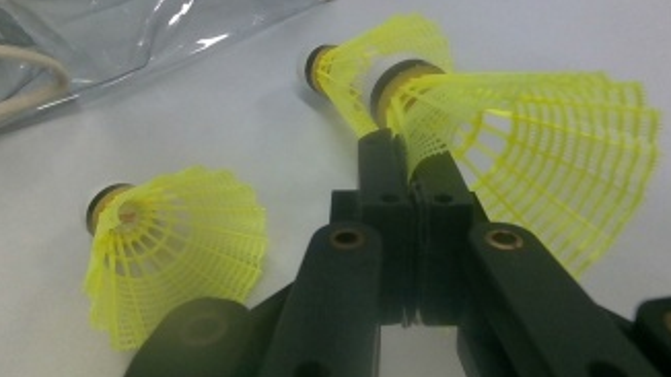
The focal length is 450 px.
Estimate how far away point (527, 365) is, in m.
0.052
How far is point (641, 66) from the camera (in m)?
0.237
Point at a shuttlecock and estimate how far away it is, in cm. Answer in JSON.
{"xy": [173, 227], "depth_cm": 18.6}
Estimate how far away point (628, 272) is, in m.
0.164
